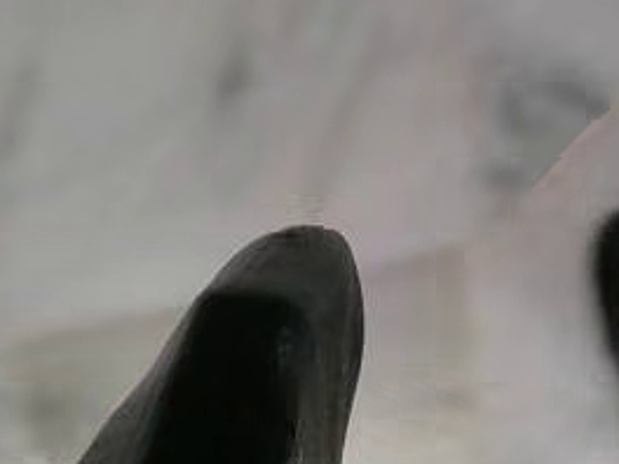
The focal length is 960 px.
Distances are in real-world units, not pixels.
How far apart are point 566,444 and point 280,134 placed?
30.8 centimetres

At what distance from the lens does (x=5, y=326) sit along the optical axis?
848mm

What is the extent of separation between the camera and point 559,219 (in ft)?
2.170

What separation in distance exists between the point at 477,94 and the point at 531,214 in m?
0.095

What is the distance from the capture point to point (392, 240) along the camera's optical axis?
2.282 ft

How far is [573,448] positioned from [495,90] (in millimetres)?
262

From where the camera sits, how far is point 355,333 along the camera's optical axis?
11.6 cm

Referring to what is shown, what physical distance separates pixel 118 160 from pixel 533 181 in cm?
33.7

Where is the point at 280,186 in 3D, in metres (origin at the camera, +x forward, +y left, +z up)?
(0.723, 0.020, 0.034)

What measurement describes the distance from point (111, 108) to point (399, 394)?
1.082ft

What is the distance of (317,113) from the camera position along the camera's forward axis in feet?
2.333

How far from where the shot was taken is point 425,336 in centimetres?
69.0

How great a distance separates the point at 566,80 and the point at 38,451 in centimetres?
52.9

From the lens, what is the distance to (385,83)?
27.31 inches

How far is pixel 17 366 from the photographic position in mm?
844

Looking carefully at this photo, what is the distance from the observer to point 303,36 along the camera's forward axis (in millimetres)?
716

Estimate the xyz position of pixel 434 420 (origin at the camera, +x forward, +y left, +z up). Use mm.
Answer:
(690, -92, -137)

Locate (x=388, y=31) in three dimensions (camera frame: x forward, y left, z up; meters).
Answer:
(0.693, -0.059, 0.147)
